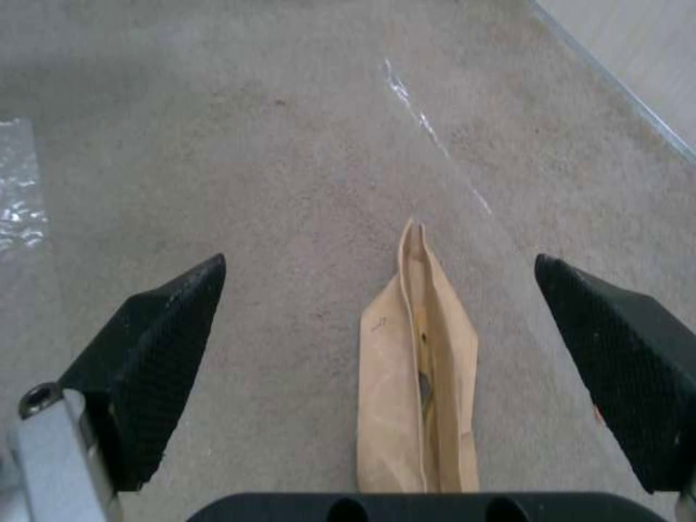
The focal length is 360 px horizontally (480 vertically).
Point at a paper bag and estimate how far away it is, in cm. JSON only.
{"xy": [417, 383], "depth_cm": 25.2}
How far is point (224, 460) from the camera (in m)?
0.234
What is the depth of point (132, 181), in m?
0.313
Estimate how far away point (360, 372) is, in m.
0.271
